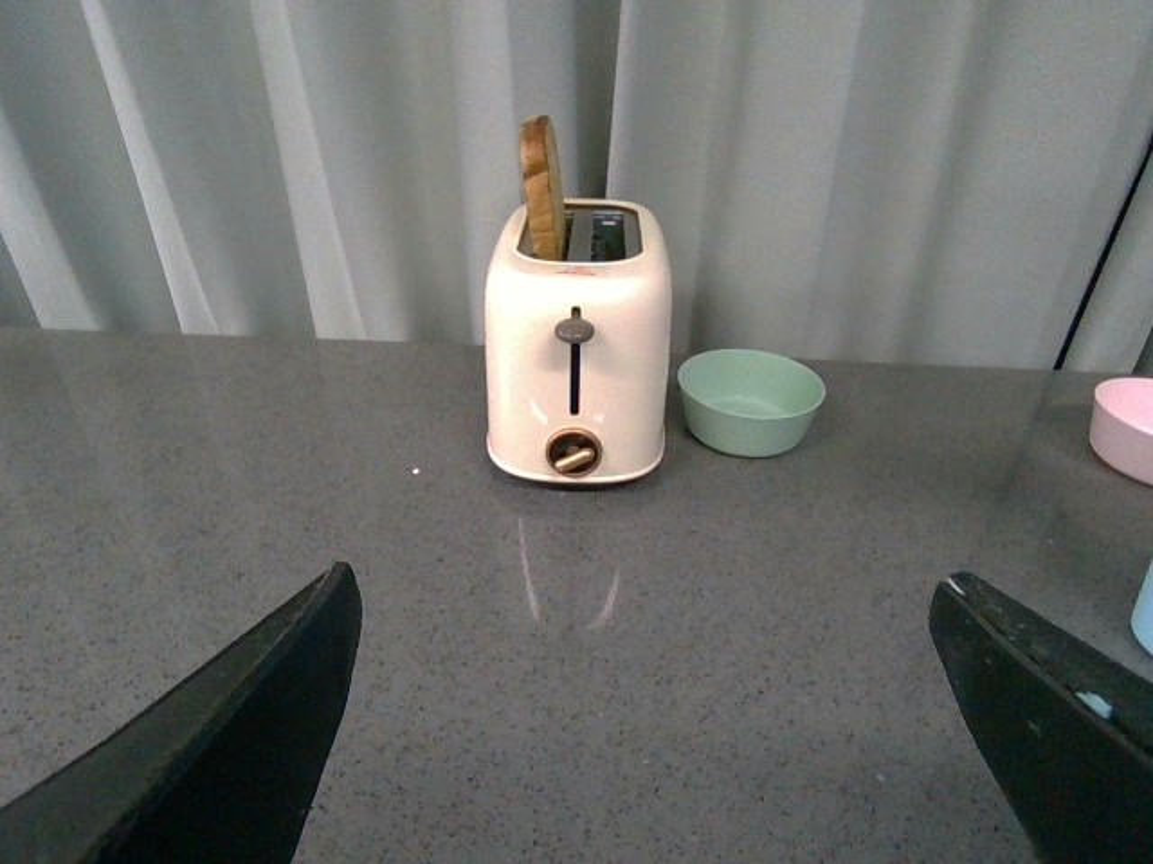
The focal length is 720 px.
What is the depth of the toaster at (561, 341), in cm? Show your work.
True size: about 12.3 cm
Opposite edges: (485, 341), (669, 341)
Size in the image = 669 - 485 = 184 px
Depth = focal length * true size / size in the image = 720 * 12.3 / 184 = 48.1 cm
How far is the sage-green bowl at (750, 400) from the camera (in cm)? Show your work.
True size: about 11.3 cm
Opposite edges: (683, 403), (820, 403)
Size in the image = 820 - 683 = 137 px
Depth = focal length * true size / size in the image = 720 * 11.3 / 137 = 59.4 cm
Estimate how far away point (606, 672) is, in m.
0.392
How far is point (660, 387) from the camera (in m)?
0.501
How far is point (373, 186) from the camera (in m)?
0.671
